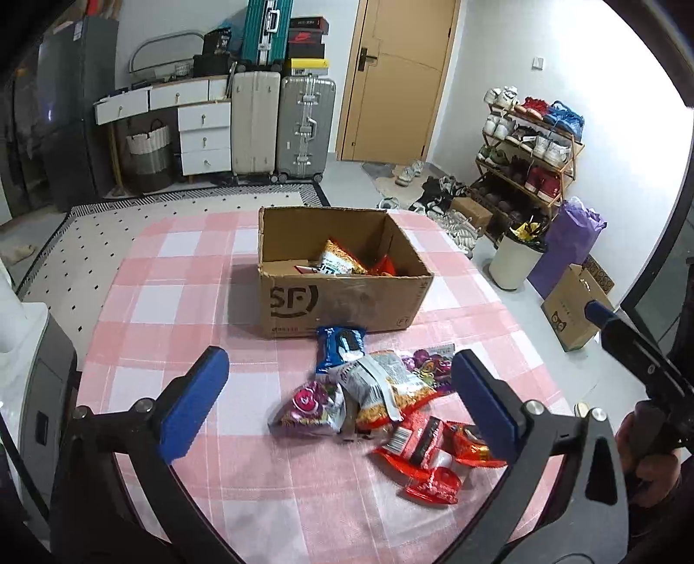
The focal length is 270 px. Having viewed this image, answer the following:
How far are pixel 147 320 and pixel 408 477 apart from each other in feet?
1.50

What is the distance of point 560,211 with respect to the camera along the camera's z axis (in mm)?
1391

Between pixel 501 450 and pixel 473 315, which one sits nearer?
pixel 501 450

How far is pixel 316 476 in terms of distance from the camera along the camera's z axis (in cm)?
23.5

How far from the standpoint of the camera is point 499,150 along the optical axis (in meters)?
2.00

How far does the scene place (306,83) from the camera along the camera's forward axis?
60.66 inches

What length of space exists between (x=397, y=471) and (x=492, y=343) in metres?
0.29

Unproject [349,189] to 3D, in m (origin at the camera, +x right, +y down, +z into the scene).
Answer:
(0.104, -0.786, 2.220)

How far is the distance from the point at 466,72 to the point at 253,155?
8.549 ft

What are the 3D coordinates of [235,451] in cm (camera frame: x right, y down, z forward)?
(-11.8, 19.8, 24.5)

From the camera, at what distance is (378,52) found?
76.40 inches

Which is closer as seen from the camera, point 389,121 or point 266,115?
point 266,115

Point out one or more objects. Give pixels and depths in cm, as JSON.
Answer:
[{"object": "blue packet", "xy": [340, 347], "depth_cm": 35.3}, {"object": "pink checked tablecloth", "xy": [182, 278], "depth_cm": 45.5}, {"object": "shoe rack", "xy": [528, 143], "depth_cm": 155.4}, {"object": "open cardboard box", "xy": [342, 300], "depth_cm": 33.8}]

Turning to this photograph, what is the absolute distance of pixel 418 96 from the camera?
2412mm

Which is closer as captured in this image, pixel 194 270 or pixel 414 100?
pixel 194 270

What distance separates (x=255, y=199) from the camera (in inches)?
74.48

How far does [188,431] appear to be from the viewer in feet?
0.22

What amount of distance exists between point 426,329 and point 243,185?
2036 mm
